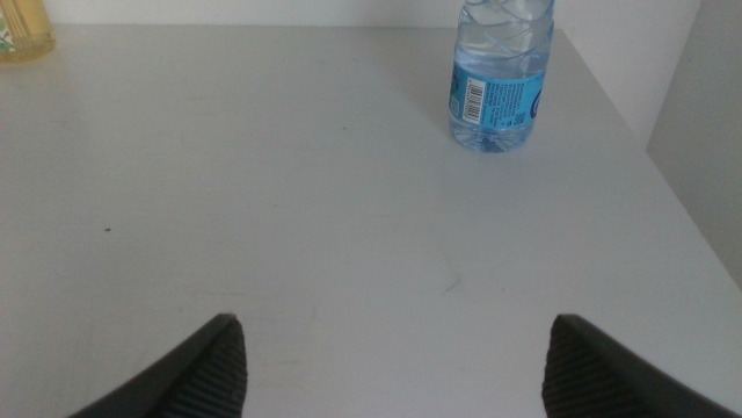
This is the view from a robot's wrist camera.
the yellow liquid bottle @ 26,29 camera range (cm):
48
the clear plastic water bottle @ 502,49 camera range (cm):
35
